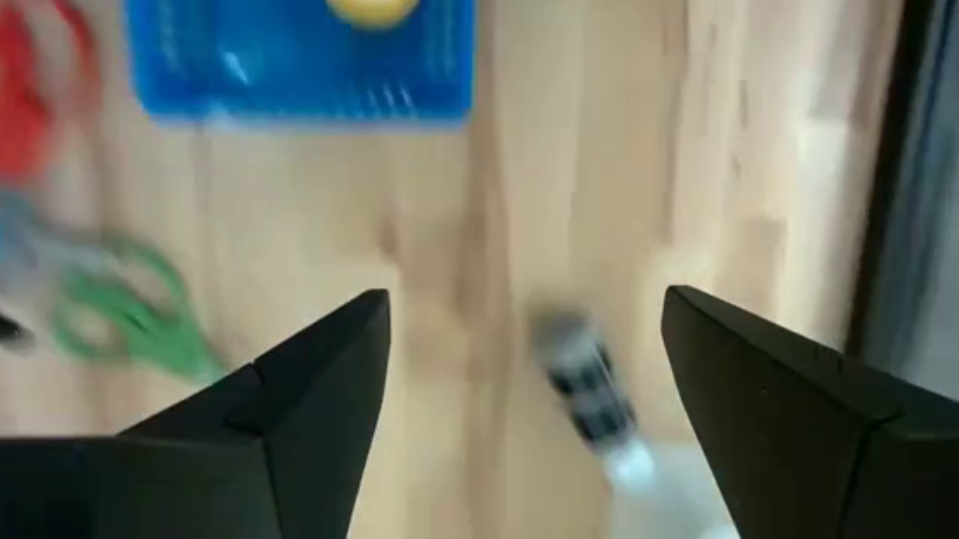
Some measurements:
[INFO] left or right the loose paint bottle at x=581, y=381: right
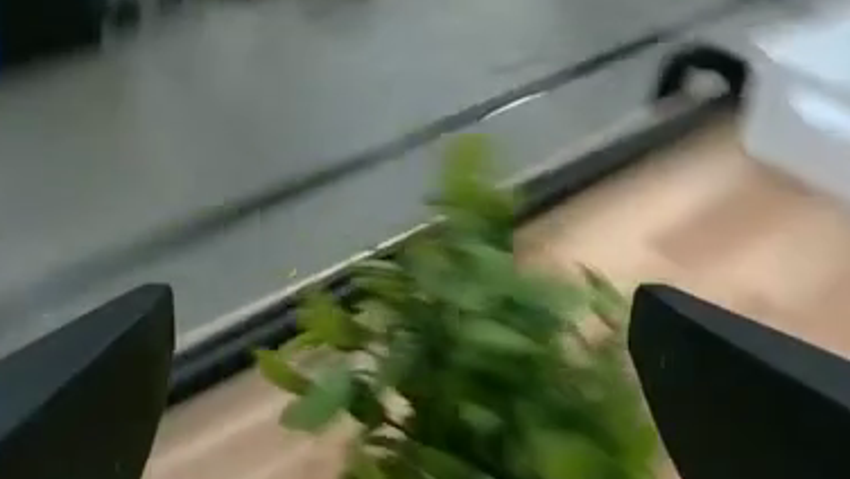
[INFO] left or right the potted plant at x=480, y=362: right
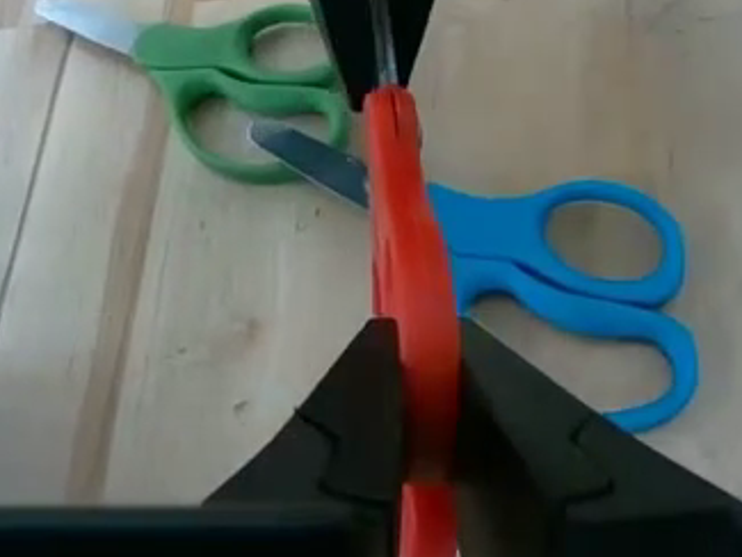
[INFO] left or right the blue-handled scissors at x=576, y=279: right
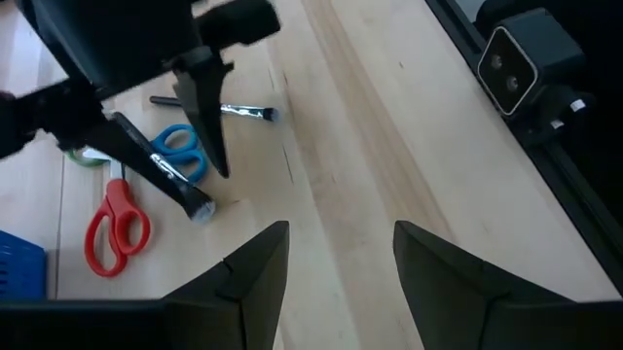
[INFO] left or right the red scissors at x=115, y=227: left
